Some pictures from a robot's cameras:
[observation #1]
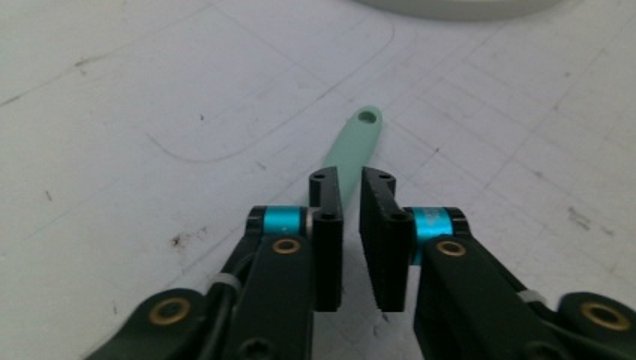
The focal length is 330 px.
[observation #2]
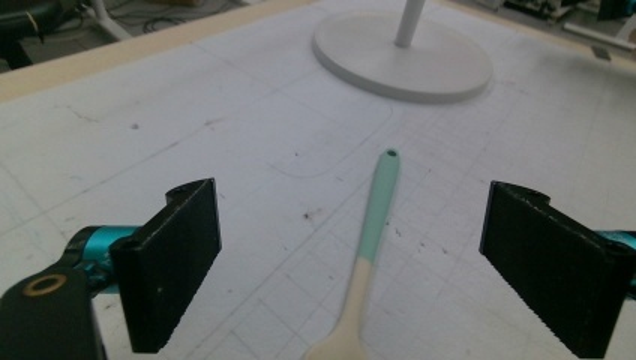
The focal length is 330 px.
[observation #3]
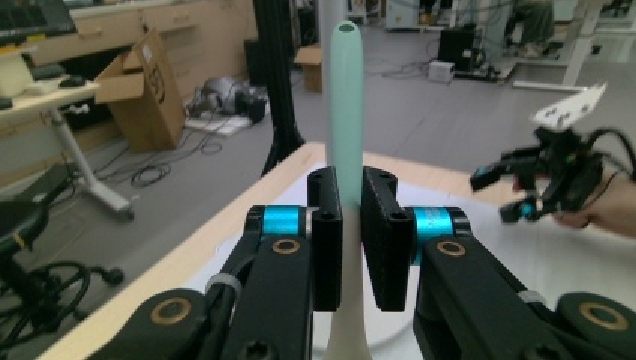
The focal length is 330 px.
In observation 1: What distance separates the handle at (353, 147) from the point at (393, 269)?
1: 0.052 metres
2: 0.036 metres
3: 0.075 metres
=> 1
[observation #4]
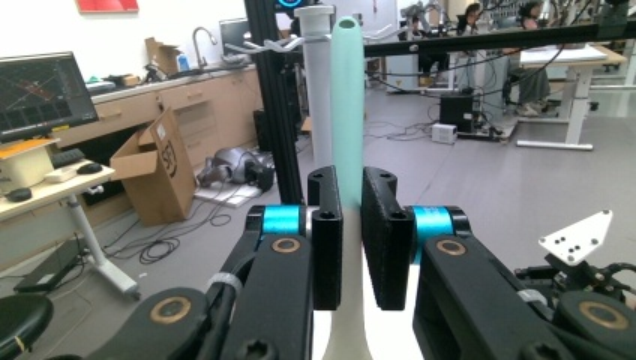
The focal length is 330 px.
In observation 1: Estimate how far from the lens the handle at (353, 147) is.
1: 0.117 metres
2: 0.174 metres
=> 1
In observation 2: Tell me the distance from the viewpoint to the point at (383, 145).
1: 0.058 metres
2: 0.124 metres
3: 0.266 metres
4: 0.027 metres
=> 3
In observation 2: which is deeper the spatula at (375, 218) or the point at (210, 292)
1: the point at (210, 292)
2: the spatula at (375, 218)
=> 2
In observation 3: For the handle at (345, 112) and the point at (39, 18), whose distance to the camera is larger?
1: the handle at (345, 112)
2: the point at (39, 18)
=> 2
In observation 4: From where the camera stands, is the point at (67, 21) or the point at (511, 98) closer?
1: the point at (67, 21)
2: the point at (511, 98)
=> 1
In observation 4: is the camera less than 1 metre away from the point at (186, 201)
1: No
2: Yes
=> 1
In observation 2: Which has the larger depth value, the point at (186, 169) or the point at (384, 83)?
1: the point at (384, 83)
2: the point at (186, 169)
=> 1
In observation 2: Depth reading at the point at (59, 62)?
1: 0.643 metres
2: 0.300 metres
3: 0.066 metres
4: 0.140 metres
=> 2
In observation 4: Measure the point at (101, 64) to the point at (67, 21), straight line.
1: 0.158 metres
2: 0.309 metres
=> 2
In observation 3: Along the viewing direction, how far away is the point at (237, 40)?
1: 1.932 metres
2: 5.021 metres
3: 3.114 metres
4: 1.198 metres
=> 3
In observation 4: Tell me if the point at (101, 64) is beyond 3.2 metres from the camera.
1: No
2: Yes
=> 1
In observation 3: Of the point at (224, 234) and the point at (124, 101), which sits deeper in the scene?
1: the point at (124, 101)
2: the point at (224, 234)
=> 1
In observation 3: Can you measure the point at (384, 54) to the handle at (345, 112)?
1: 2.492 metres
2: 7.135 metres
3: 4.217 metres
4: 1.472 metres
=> 3
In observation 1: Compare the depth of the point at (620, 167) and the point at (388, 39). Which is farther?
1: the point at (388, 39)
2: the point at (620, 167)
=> 1
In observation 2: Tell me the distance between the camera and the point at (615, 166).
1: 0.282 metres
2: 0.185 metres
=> 1
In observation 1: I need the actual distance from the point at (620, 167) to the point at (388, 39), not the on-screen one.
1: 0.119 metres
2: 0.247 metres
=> 1
